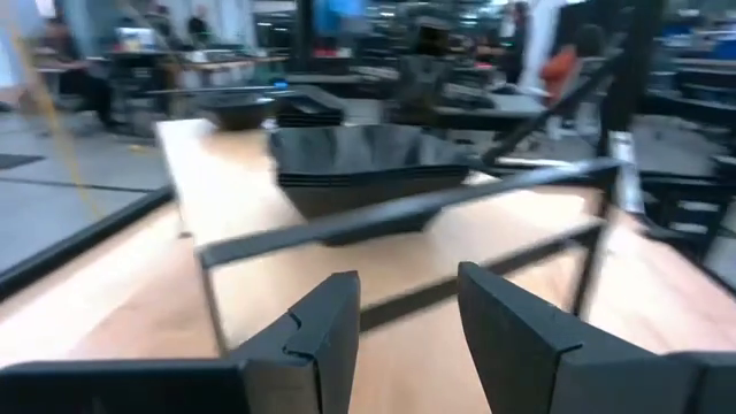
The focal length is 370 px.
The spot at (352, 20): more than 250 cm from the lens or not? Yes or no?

no

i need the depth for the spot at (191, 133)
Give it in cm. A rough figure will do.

The depth is 37 cm.

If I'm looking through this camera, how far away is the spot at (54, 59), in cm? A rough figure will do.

I'd estimate 357 cm.

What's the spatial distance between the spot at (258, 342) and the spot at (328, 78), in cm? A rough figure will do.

I get 112 cm.

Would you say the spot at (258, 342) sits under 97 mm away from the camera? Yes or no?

yes

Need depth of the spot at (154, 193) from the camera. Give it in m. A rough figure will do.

Around 0.58 m.

